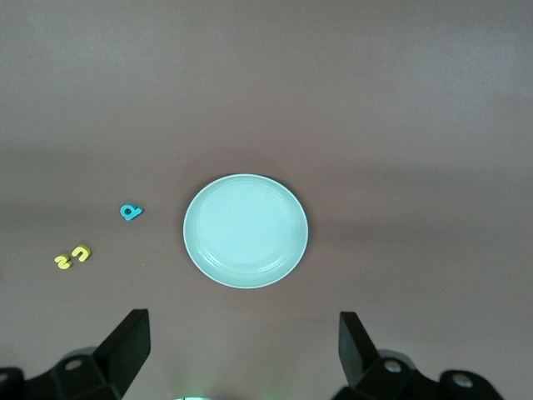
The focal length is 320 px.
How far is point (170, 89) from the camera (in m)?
0.469
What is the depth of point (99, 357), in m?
0.113
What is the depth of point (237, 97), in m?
0.473
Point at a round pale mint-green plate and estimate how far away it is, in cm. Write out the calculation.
Pixel: (245, 225)
Endpoints: (183, 231), (307, 231)
Size in the image = 307 - 183 = 124 px
True size ≈ 19.7 cm
Depth = focal length · true size / size in the image = 320 · 19.7 / 124 = 50.8 cm
